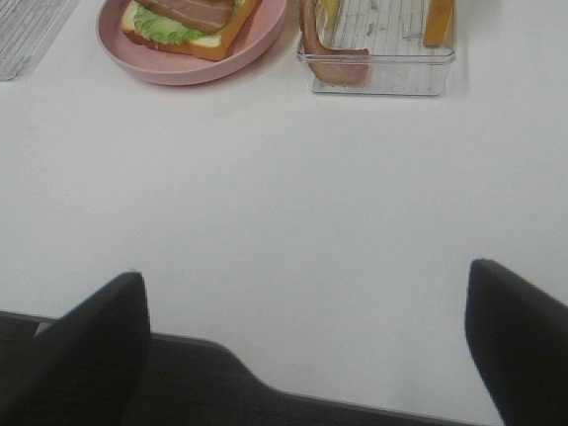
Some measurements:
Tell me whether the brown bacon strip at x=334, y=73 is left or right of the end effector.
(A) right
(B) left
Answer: (A)
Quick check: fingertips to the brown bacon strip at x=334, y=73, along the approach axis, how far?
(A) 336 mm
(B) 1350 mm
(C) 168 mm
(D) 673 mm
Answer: (A)
